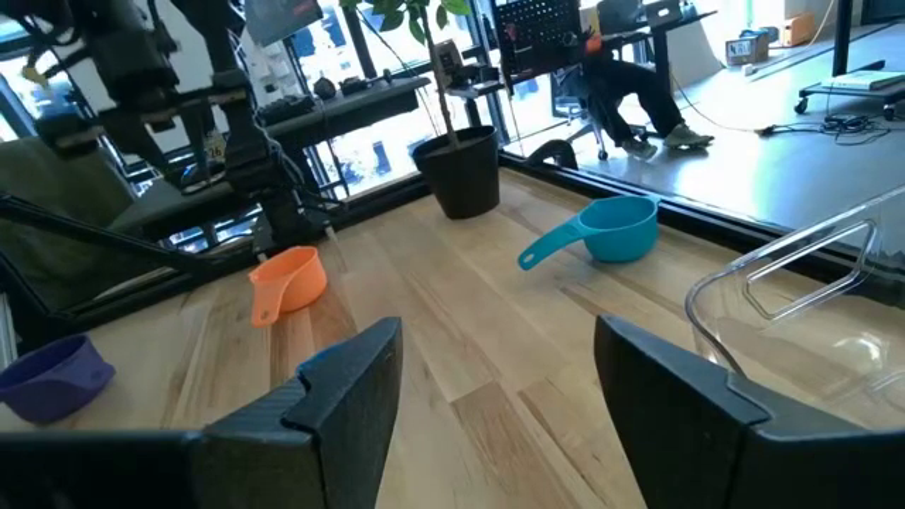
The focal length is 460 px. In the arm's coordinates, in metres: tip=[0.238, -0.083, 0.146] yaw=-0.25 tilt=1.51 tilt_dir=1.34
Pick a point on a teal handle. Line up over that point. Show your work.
Teal handle: at (570, 232)
Spot straight below the gripper: below the picture
Gap right in the picture ~ 0.063 m
Gap up in the picture ~ 0.299 m
Picture right, in the arm's axes = (cos(yaw), sin(yaw)) = (cos(-0.25), sin(-0.25)) = (0.969, -0.247)
Picture up, in the arm's axes = (-sin(yaw), cos(yaw)) = (0.247, 0.969)
Move = gap right * picture right + gap up * picture up = 0.063 * (0.969, -0.247) + 0.299 * (0.247, 0.969) = (0.135, 0.274) m
Goal = tip + move = (0.238, -0.083) + (0.135, 0.274) = (0.373, 0.191) m
Length of the move = sqrt(0.135**2 + 0.274**2) = 0.305 m
Already lined up (within 0.02 m)? 0.305 >= 0.02, so no
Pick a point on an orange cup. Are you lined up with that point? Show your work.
Orange cup: at (287, 277)
Spot straight below the gripper: below the picture
Gap right in the picture ~ -0.239 m
Gap up in the picture ~ 0.359 m
Picture right, in the arm's axes = (cos(yaw), sin(yaw)) = (cos(-0.25), sin(-0.25)) = (0.969, -0.247)
Picture up, in the arm's axes = (-sin(yaw), cos(yaw)) = (0.247, 0.969)
Move = gap right * picture right + gap up * picture up = -0.239 * (0.969, -0.247) + 0.359 * (0.247, 0.969) = (-0.143, 0.407) m
Goal = tip + move = (0.238, -0.083) + (-0.143, 0.407) = (0.095, 0.324) m
Length of the move = sqrt((-0.143)**2 + 0.407**2) = 0.431 m
Lined up (within 0.02 m)? 0.431 >= 0.02, so no
